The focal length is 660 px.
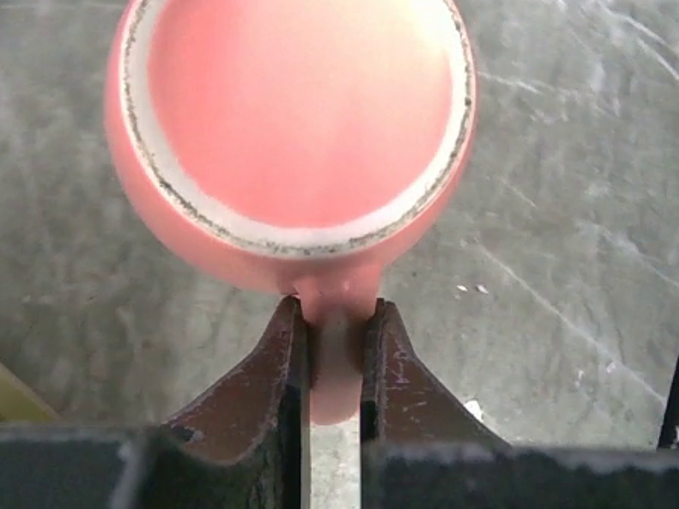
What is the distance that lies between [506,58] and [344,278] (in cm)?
15.0

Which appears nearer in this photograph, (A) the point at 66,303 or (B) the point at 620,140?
(A) the point at 66,303

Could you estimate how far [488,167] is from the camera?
8.94 inches

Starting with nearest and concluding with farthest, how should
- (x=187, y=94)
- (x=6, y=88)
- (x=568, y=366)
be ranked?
(x=187, y=94) → (x=6, y=88) → (x=568, y=366)

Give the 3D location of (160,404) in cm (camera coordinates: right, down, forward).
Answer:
(-5.7, 4.8, 21.4)

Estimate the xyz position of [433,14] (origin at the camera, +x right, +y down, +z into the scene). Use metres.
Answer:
(0.015, -0.039, 0.105)

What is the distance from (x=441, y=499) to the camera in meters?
0.033

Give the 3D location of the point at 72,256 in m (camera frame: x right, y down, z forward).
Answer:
(-0.084, 0.000, 0.211)

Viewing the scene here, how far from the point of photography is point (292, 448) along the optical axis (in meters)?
0.070

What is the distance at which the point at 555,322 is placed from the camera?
0.754 ft

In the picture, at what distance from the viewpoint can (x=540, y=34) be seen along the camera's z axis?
230 mm

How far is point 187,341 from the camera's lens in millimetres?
215

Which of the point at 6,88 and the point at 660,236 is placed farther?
the point at 660,236

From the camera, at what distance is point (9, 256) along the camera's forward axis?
8.21 inches

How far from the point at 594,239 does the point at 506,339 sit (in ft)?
0.160

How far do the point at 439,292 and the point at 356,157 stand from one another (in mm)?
128

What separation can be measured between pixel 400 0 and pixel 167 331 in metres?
0.143

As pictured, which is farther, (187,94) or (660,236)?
(660,236)

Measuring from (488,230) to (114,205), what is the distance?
0.409ft

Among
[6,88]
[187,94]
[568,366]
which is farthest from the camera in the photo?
[568,366]

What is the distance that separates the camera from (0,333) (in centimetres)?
20.8

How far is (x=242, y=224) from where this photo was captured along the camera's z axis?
102 millimetres
